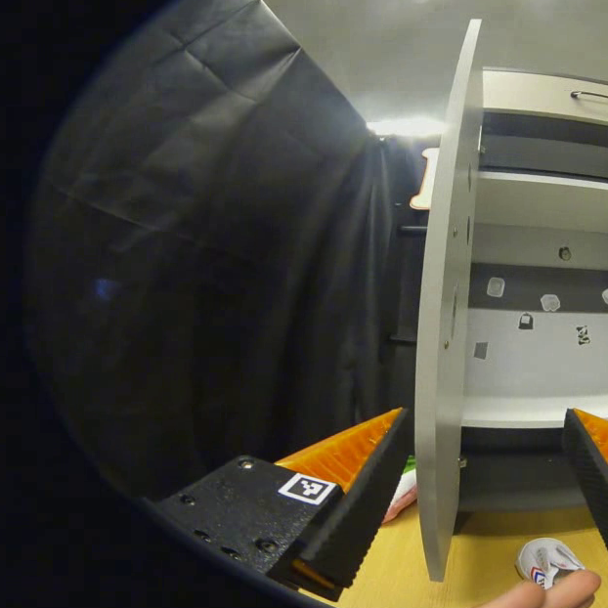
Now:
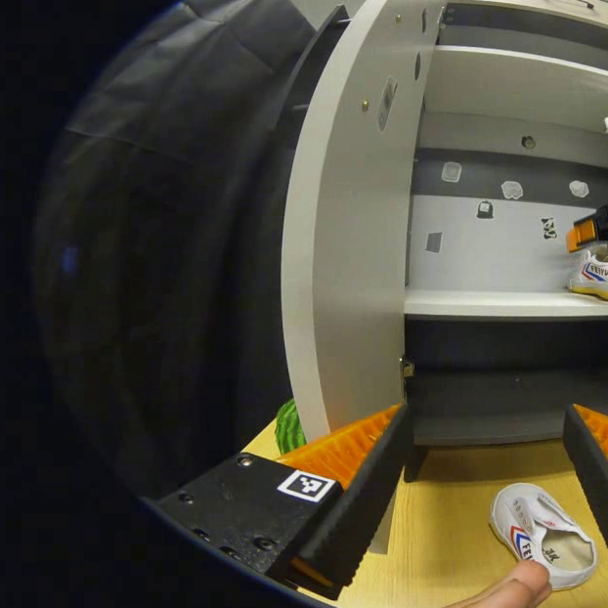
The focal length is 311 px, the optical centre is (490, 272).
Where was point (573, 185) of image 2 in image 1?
[605, 293]
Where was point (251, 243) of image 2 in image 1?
[308, 331]
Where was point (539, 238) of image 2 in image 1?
[573, 345]
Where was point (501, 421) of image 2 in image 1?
[535, 503]
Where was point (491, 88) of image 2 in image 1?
[531, 208]
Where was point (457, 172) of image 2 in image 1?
[501, 287]
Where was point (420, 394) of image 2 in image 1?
[467, 479]
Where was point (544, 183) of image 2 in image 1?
[579, 293]
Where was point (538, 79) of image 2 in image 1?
[573, 201]
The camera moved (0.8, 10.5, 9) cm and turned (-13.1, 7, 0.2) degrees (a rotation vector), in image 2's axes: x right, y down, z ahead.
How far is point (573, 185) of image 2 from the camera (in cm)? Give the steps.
Match in image 1: (605, 293)
Lens distortion: too large to triangulate
Estimated depth ≈ 66.5 cm
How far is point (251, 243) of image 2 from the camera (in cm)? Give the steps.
Match in image 1: (308, 331)
Lens distortion: too large to triangulate
Estimated depth ≈ 62.7 cm
